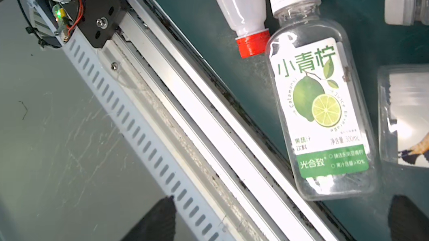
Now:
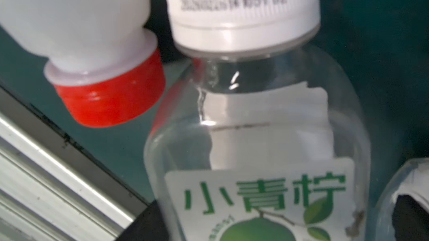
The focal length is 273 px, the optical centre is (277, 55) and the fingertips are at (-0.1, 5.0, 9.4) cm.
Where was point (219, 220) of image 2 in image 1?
[291, 81]
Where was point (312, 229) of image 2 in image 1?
[329, 81]
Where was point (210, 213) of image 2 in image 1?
[287, 76]
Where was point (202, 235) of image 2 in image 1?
[285, 90]
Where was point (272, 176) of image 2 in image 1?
[306, 51]
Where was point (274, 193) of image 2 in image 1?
[308, 59]
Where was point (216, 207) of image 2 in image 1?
[289, 72]
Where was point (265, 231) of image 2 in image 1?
[310, 85]
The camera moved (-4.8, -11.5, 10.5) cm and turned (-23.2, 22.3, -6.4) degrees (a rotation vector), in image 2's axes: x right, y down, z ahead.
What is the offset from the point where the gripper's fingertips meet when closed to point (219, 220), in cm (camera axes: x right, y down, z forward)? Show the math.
Match in image 1: (291, 81)
Lens distortion: small
With the camera's turn undone = (291, 81) rotated by (23.2, -22.3, 6.4) degrees = (181, -41)
Disparity in y = -41 − 220 = -261 px
Pixels from centre = -41 − 55 = -96 px
Depth = (focal length × move down − pixels from centre × move ahead) / disparity = (273 × (-11.5) − (-96) × 10.5) / (-261) = (-3139.5 − (-1008)) / (-261) = -2131.5 / (-261) = 8.2 cm
Right of the camera ≈ -1.7 cm
Down from the camera ≈ 4.6 cm
Offset = (right, down, depth) − fingertips = (-1.7, 4.6, 8.2) − (-0.1, 5.0, 9.4) = (-1.6, -0.4, -1.2) cm
Between the fingers? yes
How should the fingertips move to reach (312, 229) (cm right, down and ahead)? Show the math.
Match in image 1: (329, 81)
Lens distortion: small
With the camera's turn undone = (329, 81) rotated by (23.2, -22.3, 6.4) degrees = (223, -34)
Disparity in y = -34 − 229 = -263 px
Pixels from centre = -34 − 55 = -89 px
Depth = (focal length × move down − pixels from centre × move ahead) / disparity = (273 × (-11.5) − (-89) × 10.5) / (-263) = (-3139.5 − (-934.5)) / (-263) = -2205 / (-263) = 8.4 cm
Right of the camera ≈ 1.1 cm
Down from the camera ≈ 5.0 cm
Offset = (right, down, depth) − fingertips = (1.1, 5.0, 8.4) − (-0.1, 5.0, 9.4) = (1.2, 0.0, -1.0) cm
Between the fingers? yes
